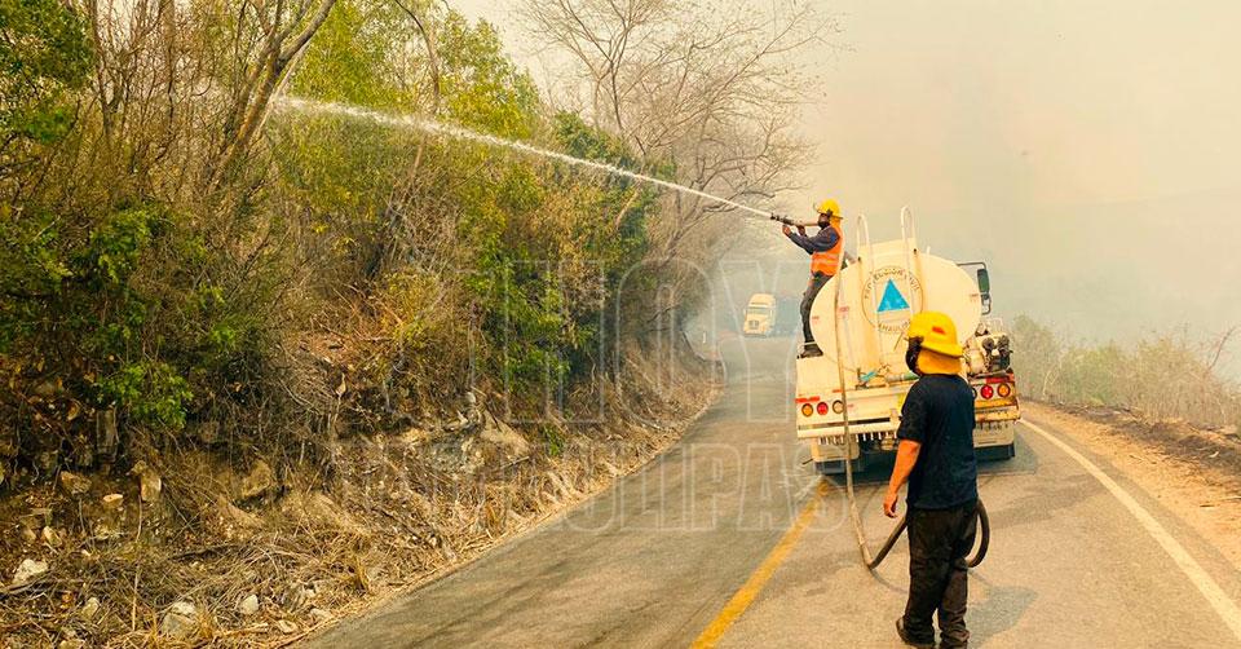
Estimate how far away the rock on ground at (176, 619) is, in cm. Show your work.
Opposite edges: (161, 620), (198, 620)
True span ≈ 26.6 cm
Apparent span = 198 − 161 = 37 px
Focal length ≈ 870 px
Distance from the camera = focal length × true span ÷ apparent span = 870 × 26.6 ÷ 37 = 625.5 cm
